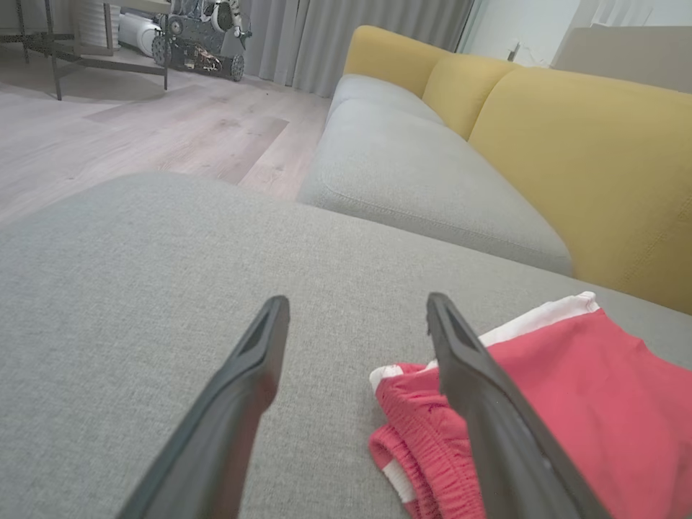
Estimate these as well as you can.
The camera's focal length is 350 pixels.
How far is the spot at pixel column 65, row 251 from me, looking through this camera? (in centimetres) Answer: 27.7
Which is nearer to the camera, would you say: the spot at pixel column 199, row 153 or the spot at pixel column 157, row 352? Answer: spot at pixel column 157, row 352
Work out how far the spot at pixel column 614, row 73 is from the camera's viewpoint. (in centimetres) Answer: 121.6
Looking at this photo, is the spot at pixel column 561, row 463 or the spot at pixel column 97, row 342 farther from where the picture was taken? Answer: spot at pixel column 97, row 342
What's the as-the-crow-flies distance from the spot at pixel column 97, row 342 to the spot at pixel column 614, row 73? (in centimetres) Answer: 165.6
